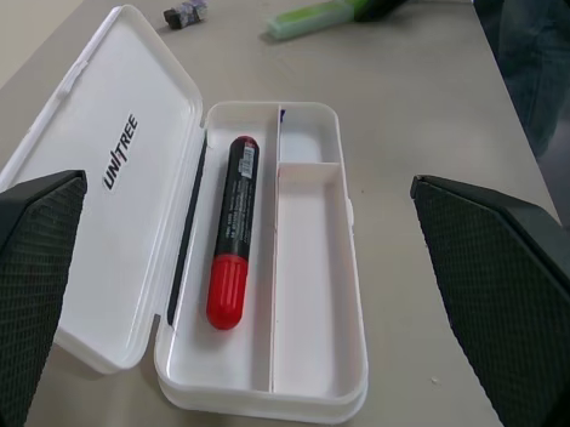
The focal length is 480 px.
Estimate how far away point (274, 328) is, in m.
0.211
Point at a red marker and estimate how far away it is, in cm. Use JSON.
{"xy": [233, 243], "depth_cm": 23.8}
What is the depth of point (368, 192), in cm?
27.6
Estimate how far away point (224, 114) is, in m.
0.328
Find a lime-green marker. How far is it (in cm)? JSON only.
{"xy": [317, 17], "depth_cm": 42.2}
